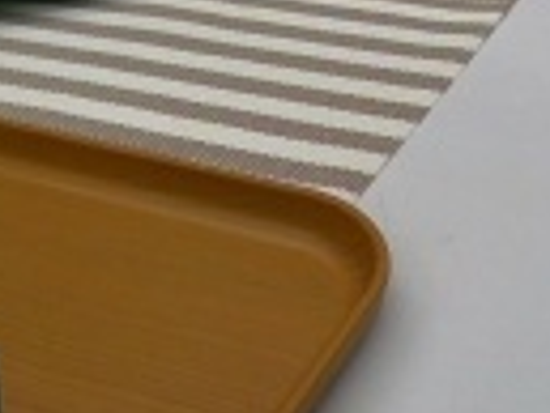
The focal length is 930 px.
(1) closer to camera: point (x=441, y=155) or point (x=402, y=74)?
A. point (x=441, y=155)
B. point (x=402, y=74)
Solution: A.
(2) how far away is point (x=402, y=74) from point (x=462, y=180)
A. 7.1 centimeters
B. 24.3 centimeters
C. 13.2 centimeters
Solution: A.
(3) Give me the depth of point (x=462, y=180).
A. 41.0 centimeters
B. 17.2 centimeters
C. 11.1 centimeters
D. 26.5 centimeters
Solution: D.
